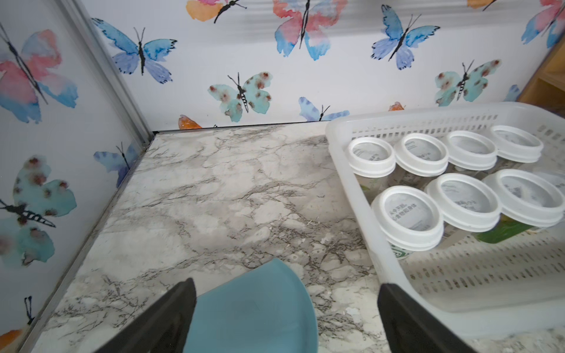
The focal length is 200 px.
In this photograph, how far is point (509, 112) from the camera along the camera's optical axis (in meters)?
0.318

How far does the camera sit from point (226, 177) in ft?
1.221

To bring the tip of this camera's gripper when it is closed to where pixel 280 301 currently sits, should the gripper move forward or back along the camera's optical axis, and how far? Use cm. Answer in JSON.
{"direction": "forward", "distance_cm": 13.6}

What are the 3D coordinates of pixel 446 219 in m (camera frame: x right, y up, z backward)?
(0.168, -0.038, -0.206)

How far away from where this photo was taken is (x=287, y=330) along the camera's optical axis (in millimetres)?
214

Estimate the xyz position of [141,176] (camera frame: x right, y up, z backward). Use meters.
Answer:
(-0.276, 0.006, -0.378)

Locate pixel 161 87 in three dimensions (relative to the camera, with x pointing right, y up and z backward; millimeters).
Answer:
(-281, 196, -449)

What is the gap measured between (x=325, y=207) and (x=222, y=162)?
222 millimetres

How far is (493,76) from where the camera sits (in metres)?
0.492

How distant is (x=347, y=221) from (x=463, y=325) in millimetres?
179

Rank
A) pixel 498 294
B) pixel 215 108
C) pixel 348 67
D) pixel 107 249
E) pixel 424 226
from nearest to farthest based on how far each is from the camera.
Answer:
pixel 424 226 < pixel 498 294 < pixel 107 249 < pixel 348 67 < pixel 215 108

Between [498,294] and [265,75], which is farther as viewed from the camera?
[265,75]

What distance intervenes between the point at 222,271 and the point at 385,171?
0.246 meters

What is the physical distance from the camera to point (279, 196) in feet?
1.116

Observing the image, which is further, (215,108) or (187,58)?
(215,108)

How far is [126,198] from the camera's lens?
34.5 centimetres

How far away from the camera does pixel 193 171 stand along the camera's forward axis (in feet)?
1.258

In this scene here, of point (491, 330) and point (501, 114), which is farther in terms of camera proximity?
point (501, 114)

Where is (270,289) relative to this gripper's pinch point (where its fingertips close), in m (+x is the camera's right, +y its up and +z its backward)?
(-0.017, -0.074, -0.145)

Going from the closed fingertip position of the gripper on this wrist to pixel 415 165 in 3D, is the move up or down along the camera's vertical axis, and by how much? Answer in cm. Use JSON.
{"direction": "up", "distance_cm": 6.8}

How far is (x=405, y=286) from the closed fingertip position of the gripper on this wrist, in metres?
0.103

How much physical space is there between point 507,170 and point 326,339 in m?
0.282

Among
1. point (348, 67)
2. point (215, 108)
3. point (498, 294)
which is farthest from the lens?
point (215, 108)

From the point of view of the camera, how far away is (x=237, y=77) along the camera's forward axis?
1.469 feet

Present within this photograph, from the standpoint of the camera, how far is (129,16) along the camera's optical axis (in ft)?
1.211

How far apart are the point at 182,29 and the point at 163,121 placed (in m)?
0.205

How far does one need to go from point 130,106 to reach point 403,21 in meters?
0.614
